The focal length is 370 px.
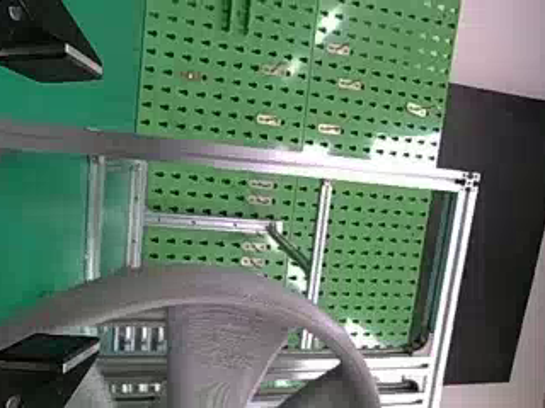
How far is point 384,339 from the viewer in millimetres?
1332

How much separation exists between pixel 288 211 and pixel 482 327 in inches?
41.17

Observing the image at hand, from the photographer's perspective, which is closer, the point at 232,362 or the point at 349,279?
the point at 232,362

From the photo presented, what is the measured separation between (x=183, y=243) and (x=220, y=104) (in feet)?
1.45

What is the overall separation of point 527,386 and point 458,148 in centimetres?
120.4

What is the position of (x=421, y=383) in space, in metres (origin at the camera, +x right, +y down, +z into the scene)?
(0.153, 0.184, 0.371)

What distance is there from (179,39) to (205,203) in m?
0.48

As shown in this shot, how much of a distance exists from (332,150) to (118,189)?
66.0 cm

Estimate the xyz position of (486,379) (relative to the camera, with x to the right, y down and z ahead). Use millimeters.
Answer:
(946, 779, 1602)

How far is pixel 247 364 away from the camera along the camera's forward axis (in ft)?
0.75

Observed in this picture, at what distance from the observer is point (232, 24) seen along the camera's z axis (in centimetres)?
108.1

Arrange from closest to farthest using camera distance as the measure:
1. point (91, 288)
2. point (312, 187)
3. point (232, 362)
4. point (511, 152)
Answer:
point (91, 288), point (232, 362), point (312, 187), point (511, 152)

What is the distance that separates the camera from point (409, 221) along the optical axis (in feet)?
4.24

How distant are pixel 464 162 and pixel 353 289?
2.156ft

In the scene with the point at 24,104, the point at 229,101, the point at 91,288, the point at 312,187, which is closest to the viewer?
the point at 91,288

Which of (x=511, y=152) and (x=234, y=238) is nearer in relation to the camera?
(x=234, y=238)

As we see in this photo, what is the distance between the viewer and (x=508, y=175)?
1.46 m

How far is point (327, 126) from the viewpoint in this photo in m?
1.19

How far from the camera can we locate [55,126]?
27.6cm

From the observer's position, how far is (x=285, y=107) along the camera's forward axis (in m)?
1.15

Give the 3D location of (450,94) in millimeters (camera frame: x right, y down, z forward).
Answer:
(660, -407, 1354)

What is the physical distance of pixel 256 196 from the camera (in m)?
1.16

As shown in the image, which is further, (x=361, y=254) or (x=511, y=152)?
(x=511, y=152)
